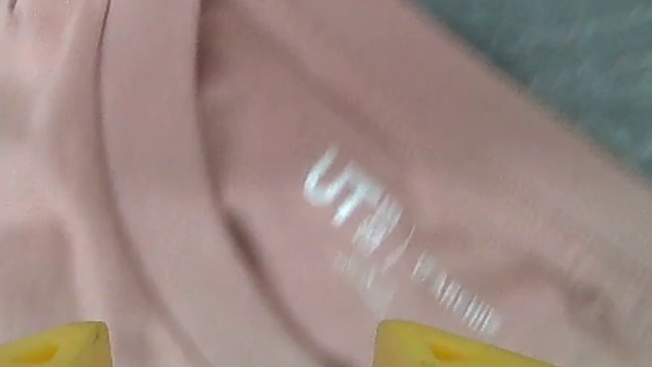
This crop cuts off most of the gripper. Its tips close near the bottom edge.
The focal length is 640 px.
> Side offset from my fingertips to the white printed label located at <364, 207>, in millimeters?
right: 29 millimeters
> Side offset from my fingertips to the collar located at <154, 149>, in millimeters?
left: 22 millimeters
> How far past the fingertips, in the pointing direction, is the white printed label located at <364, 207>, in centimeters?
approximately 5.8 centimeters
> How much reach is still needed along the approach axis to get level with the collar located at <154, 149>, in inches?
approximately 2.8 inches
